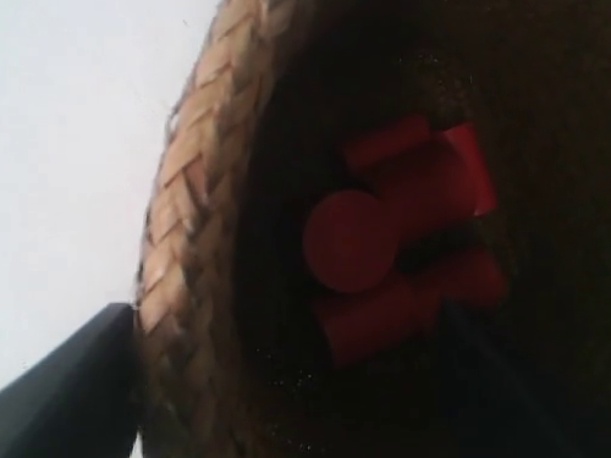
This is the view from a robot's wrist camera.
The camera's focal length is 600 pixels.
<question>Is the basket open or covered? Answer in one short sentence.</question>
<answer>The basket is open at the top.</answer>
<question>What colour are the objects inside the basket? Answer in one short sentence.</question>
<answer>The objects inside the basket are red.</answer>
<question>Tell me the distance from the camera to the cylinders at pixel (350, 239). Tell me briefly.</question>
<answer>The cylinders at pixel (350, 239) sit about 12.2 inches away.</answer>
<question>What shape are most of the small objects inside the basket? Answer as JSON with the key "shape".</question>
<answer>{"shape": "cylinder"}</answer>
